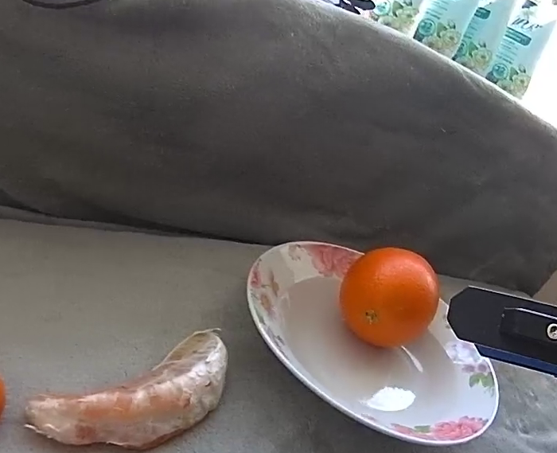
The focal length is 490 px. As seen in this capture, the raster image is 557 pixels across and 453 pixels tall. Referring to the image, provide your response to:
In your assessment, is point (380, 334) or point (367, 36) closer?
point (380, 334)

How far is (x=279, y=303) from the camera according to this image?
0.301 m

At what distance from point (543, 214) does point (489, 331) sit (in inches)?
15.21

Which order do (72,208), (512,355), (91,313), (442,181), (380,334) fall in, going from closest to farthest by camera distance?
(512,355) < (91,313) < (380,334) < (72,208) < (442,181)

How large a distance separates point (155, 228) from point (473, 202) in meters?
0.290

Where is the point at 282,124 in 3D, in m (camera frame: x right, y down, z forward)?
(0.004, -0.071, 0.337)

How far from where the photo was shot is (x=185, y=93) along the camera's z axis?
0.983ft

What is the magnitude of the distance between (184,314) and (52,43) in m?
0.184

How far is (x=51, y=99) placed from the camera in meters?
0.278

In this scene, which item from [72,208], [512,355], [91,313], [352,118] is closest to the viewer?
[512,355]

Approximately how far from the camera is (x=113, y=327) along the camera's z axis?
256 mm

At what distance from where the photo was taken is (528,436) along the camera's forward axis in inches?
12.09

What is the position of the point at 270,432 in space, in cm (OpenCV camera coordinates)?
(-0.3, 10.3, 23.1)

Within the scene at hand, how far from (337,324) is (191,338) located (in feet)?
0.355

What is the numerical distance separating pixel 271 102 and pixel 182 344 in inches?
6.64

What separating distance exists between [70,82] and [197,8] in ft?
0.289

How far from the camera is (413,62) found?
1.157 ft

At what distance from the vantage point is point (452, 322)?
0.162 meters

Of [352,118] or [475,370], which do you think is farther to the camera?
[352,118]

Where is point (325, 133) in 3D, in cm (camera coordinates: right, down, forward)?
(3.5, -6.9, 35.5)

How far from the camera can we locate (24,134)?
287 millimetres

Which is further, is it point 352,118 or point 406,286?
point 352,118

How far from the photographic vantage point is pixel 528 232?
1.585ft
